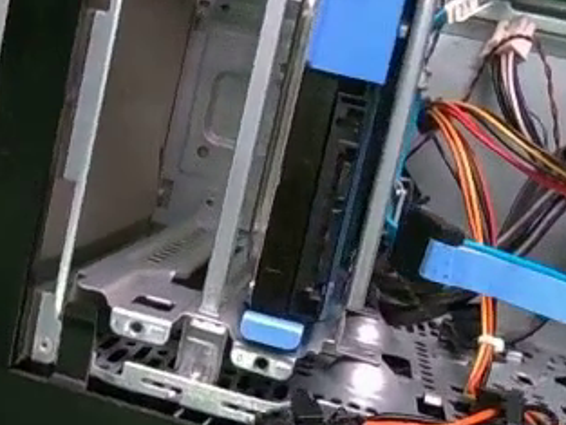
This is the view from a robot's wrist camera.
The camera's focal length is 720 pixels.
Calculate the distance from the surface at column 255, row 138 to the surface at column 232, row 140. approximately 15.3 cm
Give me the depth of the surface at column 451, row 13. approximately 26.2 cm
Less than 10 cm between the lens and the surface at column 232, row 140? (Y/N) N
